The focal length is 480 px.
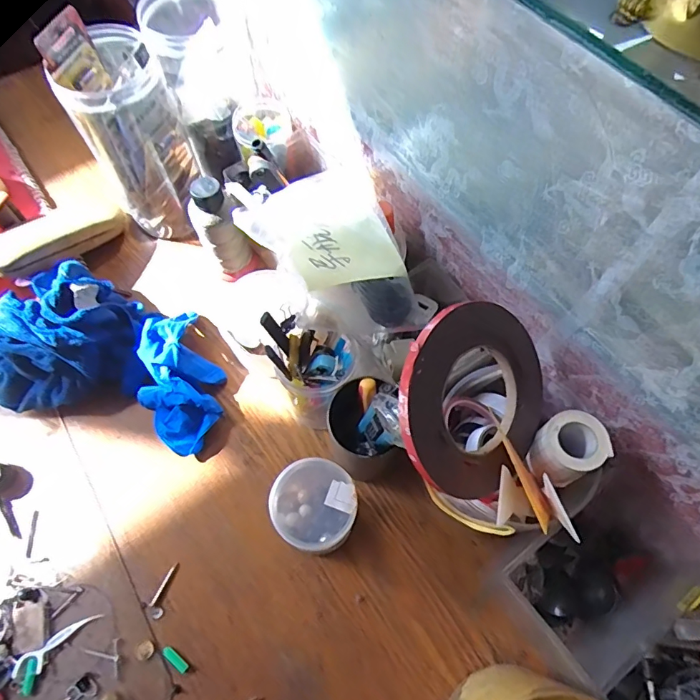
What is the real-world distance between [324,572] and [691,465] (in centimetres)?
30.8

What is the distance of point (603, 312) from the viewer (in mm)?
325

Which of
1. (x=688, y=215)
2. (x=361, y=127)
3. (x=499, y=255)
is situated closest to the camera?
(x=688, y=215)

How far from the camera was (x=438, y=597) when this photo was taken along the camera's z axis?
43.2 centimetres

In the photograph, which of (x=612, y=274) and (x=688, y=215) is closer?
(x=688, y=215)

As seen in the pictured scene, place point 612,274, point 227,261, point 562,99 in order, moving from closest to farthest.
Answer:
point 562,99 → point 612,274 → point 227,261

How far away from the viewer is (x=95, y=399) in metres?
0.492

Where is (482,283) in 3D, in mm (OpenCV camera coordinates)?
(116, -59, 419)

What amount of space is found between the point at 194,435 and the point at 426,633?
0.925 feet

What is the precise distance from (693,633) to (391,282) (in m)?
0.345

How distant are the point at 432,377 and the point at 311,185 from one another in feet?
0.802

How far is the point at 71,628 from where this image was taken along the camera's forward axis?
406 mm

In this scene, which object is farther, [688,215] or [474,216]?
[474,216]

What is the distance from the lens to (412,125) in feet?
1.267

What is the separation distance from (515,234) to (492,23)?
135 mm

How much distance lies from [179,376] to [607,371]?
1.260 ft

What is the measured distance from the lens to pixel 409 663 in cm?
40.5

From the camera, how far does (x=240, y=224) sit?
0.433 metres

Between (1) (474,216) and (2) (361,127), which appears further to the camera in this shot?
(2) (361,127)

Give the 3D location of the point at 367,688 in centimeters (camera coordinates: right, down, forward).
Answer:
(1.5, 28.1, 39.5)

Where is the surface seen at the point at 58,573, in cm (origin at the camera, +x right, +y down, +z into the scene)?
(-26.4, 20.2, 43.0)

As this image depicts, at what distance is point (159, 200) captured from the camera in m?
0.552

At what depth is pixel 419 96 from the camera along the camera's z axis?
1.191 ft
